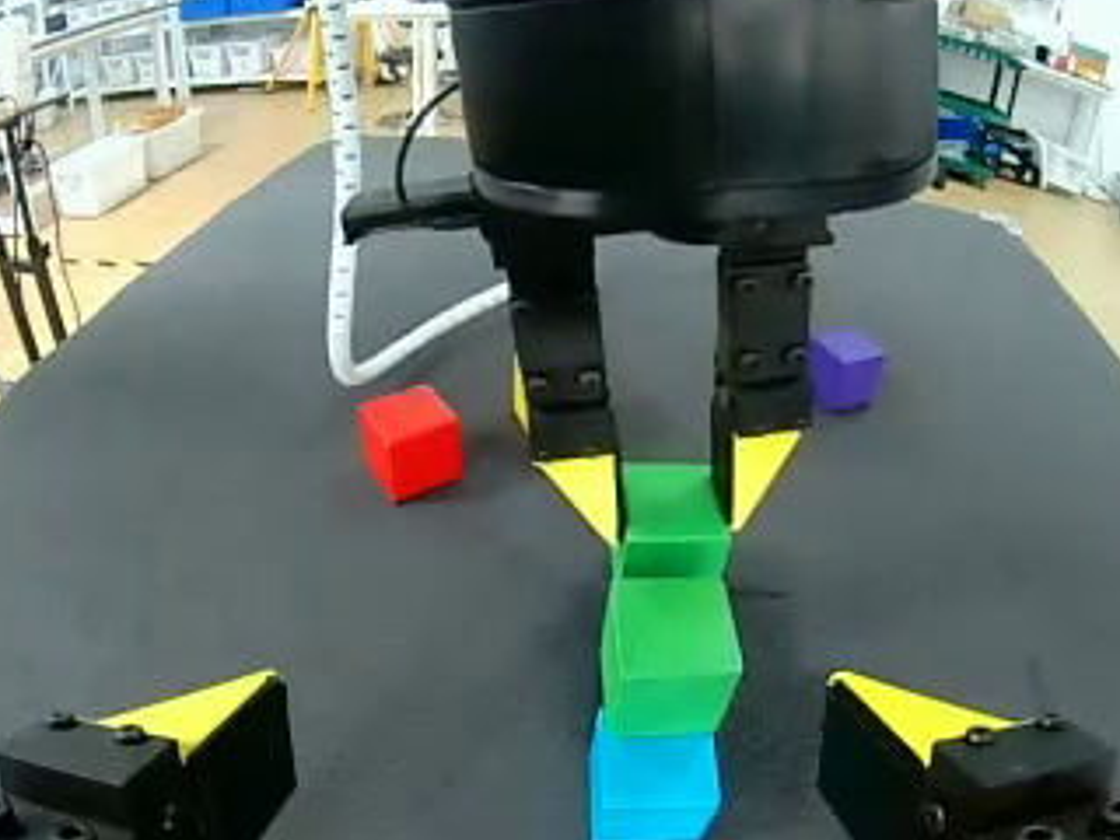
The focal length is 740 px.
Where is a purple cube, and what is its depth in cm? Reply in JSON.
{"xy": [845, 355], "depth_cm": 33.9}
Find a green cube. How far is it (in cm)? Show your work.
Location: (673, 663)
Endpoints: (603, 654), (740, 654)
Size in the image = 740 - 603 = 137 px
Real size ~ 3.2 cm
Depth = focal length * real size / size in the image = 740 * 3.2 / 137 = 17.3 cm
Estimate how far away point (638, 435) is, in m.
0.328
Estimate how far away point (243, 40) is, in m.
3.804
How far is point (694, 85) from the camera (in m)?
0.074
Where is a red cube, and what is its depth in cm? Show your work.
Location: (414, 449)
Endpoints: (398, 394), (429, 487)
Size in the image = sqrt((429 - 398)**2 + (487 - 394)**2) = 98 px
Real size ~ 3.8 cm
Depth = focal length * real size / size in the image = 740 * 3.8 / 98 = 28.7 cm
